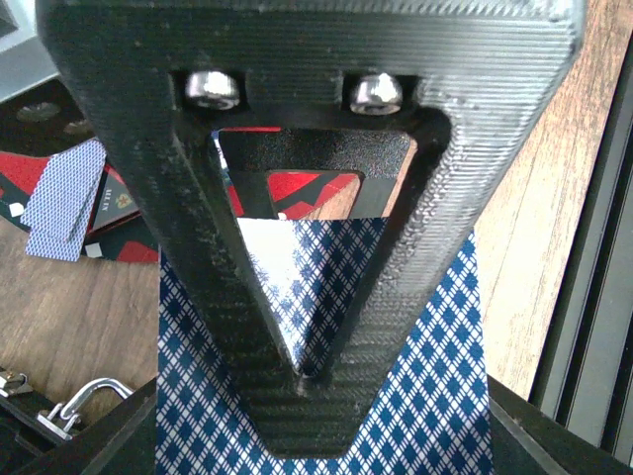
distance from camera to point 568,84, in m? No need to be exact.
It's about 0.30 m away.
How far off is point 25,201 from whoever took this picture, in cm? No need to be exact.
Its depth is about 33 cm.
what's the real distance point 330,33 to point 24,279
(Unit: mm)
About 367 mm apart.
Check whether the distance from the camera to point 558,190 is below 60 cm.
Yep.
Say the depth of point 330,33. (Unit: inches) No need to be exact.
2 in, roughly.
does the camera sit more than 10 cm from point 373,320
Nope.
